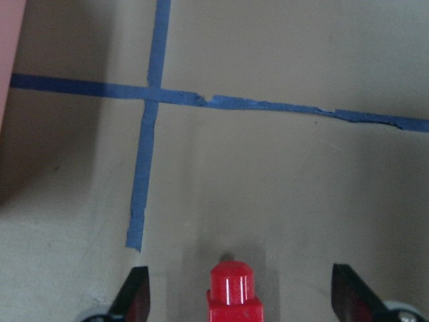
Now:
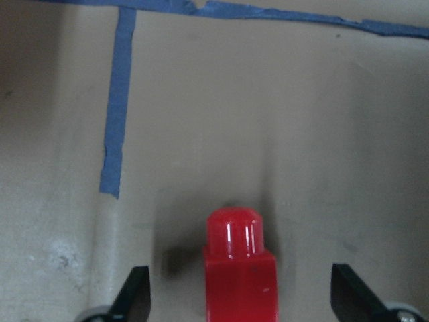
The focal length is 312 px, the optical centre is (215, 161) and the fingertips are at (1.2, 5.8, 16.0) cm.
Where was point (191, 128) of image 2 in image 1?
[199, 196]
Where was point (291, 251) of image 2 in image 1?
[277, 296]
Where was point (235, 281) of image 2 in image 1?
out of view
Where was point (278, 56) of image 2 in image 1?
[268, 139]
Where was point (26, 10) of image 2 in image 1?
[71, 101]
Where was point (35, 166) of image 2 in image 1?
[76, 226]
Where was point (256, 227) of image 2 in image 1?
[249, 279]
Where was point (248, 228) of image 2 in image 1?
[242, 280]
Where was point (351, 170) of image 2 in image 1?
[325, 229]
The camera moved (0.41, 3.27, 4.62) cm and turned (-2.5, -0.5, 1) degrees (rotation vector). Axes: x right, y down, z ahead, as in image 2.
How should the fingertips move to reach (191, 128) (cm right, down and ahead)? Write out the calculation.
Same point in image 1: (199, 196)
Lens distortion: small
With the camera's turn undone = (199, 196) rotated by (2.5, 0.5, -1) degrees = (202, 183)
Parallax in y = 183 - 128 = 55 px
Pixels from centre = 183 - 161 = 22 px
Depth = (focal length * move down - pixels from centre * move ahead) / parallax = (312 * 3.27 - 22 * 4.62) / 55 = (1020.24 - 101.64) / 55 = 918.6 / 55 = 16.7 cm
Right of the camera = (x - centre x) * depth / focal length = (191 - 215) * 16.7 / 312 = -1.3 cm
Down from the camera = (y - centre y) * depth / focal length = (128 - 161) * 16.7 / 312 = -1.8 cm
From the fingertips = (right, down, depth) - fingertips = (-1.3, -1.8, 16.7) - (1.2, 5.8, 16.0) = (-2.5, -7.6, 0.7) cm
Is that point where the fingertips would close? no
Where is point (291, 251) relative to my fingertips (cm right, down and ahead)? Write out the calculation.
Same point in image 1: (277, 296)
Lens distortion: small
With the camera's turn undone = (277, 296) rotated by (2.5, 0.5, -1) degrees = (281, 279)
Parallax in y = 279 - 251 = 28 px
Pixels from centre = 279 - 161 = 118 px
Depth = (focal length * move down - pixels from centre * move ahead) / parallax = (312 * 3.27 - 118 * 4.62) / 28 = (1020.24 - 545.16) / 28 = 475.08 / 28 = 17.0 cm
Right of the camera = (x - centre x) * depth / focal length = (291 - 215) * 17.0 / 312 = 4.1 cm
Down from the camera = (y - centre y) * depth / focal length = (251 - 161) * 17.0 / 312 = 4.9 cm
From the fingertips = (right, down, depth) - fingertips = (4.1, 4.9, 17.0) - (1.2, 5.8, 16.0) = (2.9, -0.9, 1.0) cm
Is that point where the fingertips would close? maybe
